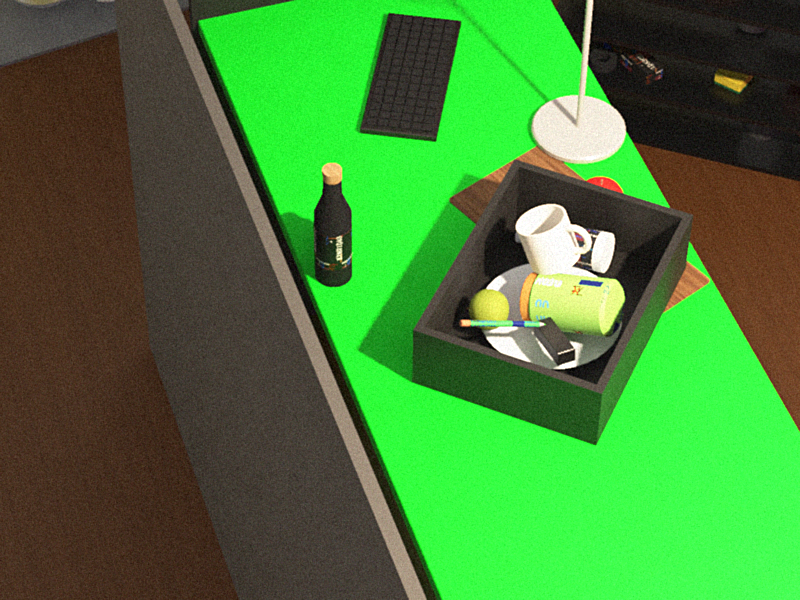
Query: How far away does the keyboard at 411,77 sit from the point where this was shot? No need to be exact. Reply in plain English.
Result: The range from the camera to the keyboard at 411,77 is 4.1 m.
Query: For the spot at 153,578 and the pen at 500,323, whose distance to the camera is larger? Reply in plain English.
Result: Of the spot at 153,578 and the pen at 500,323, the more distant from the viewpoint is the spot at 153,578.
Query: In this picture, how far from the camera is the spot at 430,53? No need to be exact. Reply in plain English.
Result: Measured from the camera, the spot at 430,53 is 4.1 m away.
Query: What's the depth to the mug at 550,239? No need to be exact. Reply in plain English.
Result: From where the picture was taken, the mug at 550,239 is about 3.6 m away.
